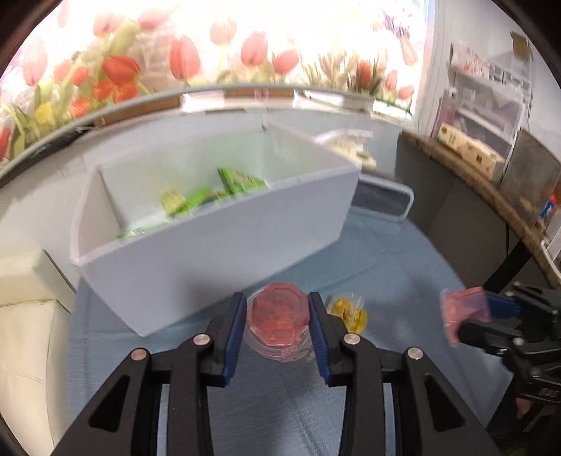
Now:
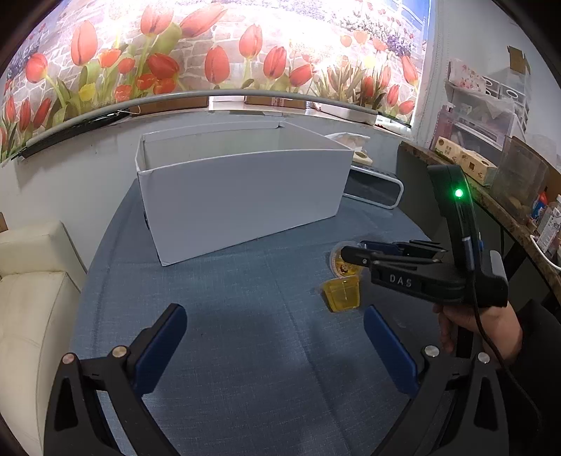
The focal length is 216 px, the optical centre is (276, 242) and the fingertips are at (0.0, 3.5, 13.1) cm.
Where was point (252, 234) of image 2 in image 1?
[235, 285]
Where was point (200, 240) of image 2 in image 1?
[174, 307]
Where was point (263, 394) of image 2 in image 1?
out of view
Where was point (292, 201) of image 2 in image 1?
[282, 242]
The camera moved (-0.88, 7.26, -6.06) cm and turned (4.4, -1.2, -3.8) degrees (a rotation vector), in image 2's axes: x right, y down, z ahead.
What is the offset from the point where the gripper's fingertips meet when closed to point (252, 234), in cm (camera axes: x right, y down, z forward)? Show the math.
Same point in image 1: (235, 285)
Lens distortion: small
Without the rotation = (235, 285) rotated by (-4.4, 1.2, 3.8) degrees = (236, 300)
Parallax in y = 300 − 234 = 66 px
Pixels from centre = 300 − 242 = 58 px
Depth = (focal length × move down − pixels from centre × move ahead) / parallax = (216 × 7.26 − 58 × (-6.06)) / 66 = (1568.16 − (-351.48)) / 66 = 1919.64 / 66 = 29.1 cm
Right of the camera = (x − centre x) × depth / focal length = (252 − 276) × 29.1 / 216 = -3.2 cm
Down from the camera = (y − centre y) × depth / focal length = (234 − 242) × 29.1 / 216 = -1.1 cm
From the fingertips = (right, down, depth) − fingertips = (-3.2, -1.1, 29.1) − (0.0, 3.5, 13.1) = (-3.2, -4.6, 16.0) cm
Would closing now pinch that exact spot? no
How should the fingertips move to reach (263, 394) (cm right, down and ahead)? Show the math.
Same point in image 1: out of view, so can't triangulate
Estimated depth ≈ 14.4 cm
Right of the camera ≈ -1.1 cm
Down from the camera ≈ 12.3 cm
From the fingertips = (right, down, depth) − fingertips = (-1.1, 12.3, 14.4) − (0.0, 3.5, 13.1) = (-1.1, 8.8, 1.3) cm
Would closing now pinch that exact spot? no
